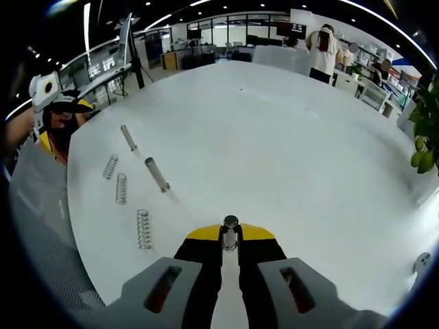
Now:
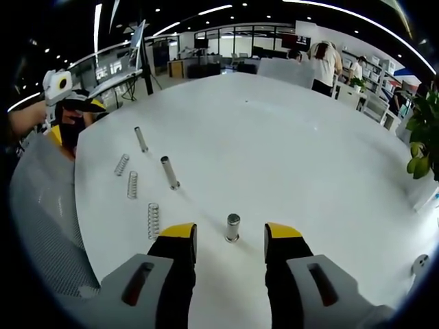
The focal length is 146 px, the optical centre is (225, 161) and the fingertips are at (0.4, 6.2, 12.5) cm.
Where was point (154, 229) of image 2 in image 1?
[145, 238]
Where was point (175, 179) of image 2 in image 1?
[164, 180]
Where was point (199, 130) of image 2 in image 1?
[191, 123]
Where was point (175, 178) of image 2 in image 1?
[164, 180]
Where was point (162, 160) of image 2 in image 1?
[147, 162]
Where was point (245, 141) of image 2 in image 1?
[241, 133]
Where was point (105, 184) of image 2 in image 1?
[96, 188]
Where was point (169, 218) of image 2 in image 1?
[160, 224]
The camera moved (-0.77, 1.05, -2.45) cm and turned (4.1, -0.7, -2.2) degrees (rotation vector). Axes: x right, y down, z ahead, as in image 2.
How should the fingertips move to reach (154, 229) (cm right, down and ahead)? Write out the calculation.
Match in image 1: (145, 238)
Lens distortion: too large to triangulate
Estimated depth ≈ 16.3 cm
Right of the camera ≈ -9.5 cm
Down from the camera ≈ 9.1 cm
Offset = (right, down, depth) − fingertips = (-9.5, 9.1, 16.3) − (0.4, 6.2, 12.5) = (-9.9, 2.9, 3.8) cm
Between the fingers? no
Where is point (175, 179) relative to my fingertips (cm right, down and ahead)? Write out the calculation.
Match in image 1: (164, 180)
Lens distortion: too large to triangulate
Estimated depth ≈ 20.9 cm
Right of the camera ≈ -7.5 cm
Down from the camera ≈ 2.6 cm
Offset = (right, down, depth) − fingertips = (-7.5, 2.6, 20.9) − (0.4, 6.2, 12.5) = (-7.9, -3.6, 8.4) cm
Between the fingers? no
